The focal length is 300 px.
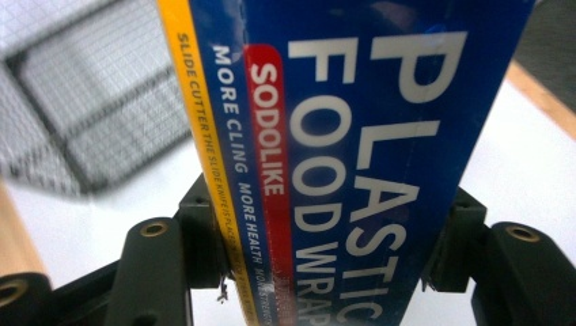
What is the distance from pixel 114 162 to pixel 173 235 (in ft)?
0.874

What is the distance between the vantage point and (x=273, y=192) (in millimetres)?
64

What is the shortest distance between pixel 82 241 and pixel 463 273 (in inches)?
12.04

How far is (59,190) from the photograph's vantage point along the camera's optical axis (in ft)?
0.925

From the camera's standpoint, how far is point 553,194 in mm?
294

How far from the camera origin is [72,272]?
0.857 feet

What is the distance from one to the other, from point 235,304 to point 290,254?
213mm

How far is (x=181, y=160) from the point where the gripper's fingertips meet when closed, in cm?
21.5

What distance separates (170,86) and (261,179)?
296 mm

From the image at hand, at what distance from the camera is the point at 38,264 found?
0.916 feet

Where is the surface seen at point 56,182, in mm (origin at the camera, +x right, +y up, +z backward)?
(-224, -18, -284)

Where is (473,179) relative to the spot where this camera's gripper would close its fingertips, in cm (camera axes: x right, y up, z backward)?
(18.0, -0.8, -18.5)

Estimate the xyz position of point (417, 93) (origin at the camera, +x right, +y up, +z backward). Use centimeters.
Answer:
(2.3, 1.3, -5.2)

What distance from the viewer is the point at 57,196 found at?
281 mm

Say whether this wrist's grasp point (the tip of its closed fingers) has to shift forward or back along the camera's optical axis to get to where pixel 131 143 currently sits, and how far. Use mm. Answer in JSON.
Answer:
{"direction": "forward", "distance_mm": 185}

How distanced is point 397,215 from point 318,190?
21mm

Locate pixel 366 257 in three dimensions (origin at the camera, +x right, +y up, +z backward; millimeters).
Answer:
(21, -25, -78)

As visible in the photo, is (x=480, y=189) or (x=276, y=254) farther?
(x=480, y=189)

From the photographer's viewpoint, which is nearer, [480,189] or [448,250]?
[448,250]

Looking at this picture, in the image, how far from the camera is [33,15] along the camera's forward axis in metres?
0.340

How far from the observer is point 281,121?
5.4 centimetres

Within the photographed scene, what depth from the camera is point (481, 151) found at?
0.306 metres

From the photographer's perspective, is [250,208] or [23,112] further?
[23,112]

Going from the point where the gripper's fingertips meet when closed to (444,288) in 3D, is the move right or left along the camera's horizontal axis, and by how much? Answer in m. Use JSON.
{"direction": "right", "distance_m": 0.035}

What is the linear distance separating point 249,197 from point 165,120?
0.275 m
